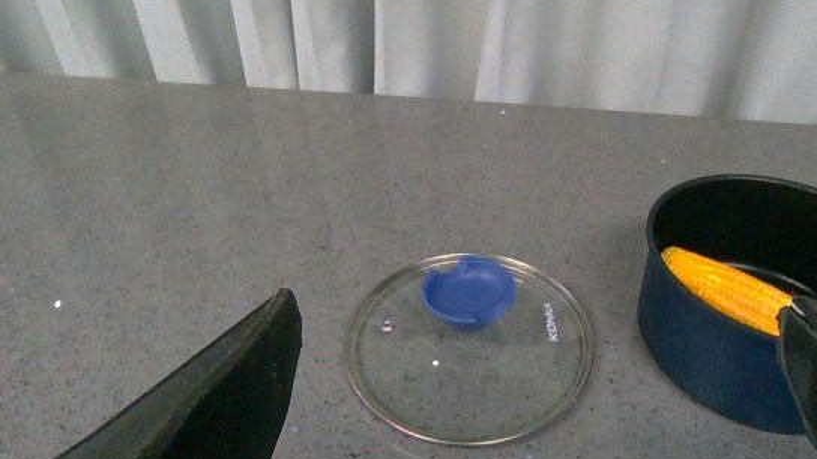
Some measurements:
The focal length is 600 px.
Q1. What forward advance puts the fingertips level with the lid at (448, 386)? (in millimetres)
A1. 191 mm

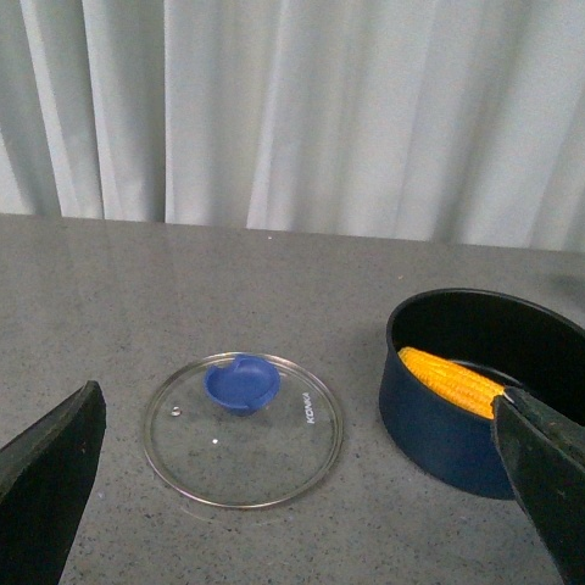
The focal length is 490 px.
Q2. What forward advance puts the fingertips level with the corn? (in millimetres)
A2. 197 mm

